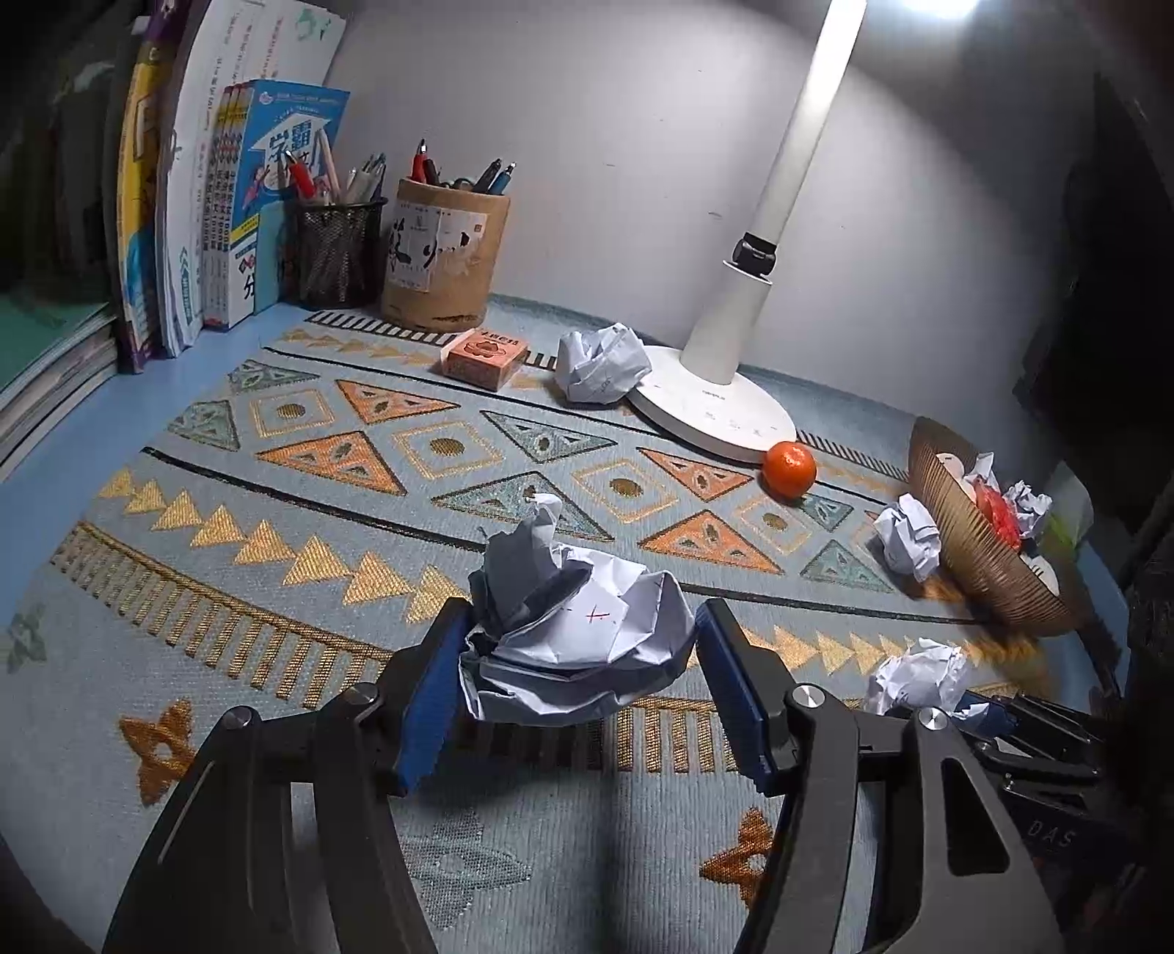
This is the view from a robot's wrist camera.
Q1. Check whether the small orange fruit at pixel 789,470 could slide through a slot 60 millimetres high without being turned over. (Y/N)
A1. Y

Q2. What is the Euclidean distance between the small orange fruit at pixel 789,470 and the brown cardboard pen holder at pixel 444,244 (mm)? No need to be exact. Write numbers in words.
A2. Two hundred ninety-five millimetres

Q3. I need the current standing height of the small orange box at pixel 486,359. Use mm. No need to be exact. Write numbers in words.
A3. Twenty millimetres

